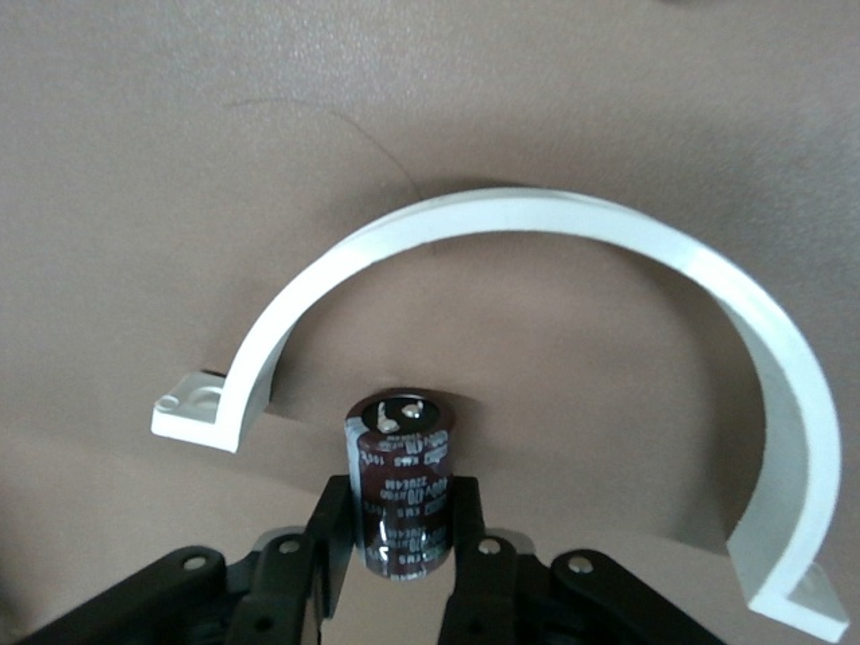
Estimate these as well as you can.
Any idea how wide the dark capacitor is?
Answer: about 2.7 centimeters
How much distance separates the camera from the dark capacitor?
Answer: about 13.4 centimeters
how long is the dark capacitor actually, not in the image
Answer: about 5.3 centimeters
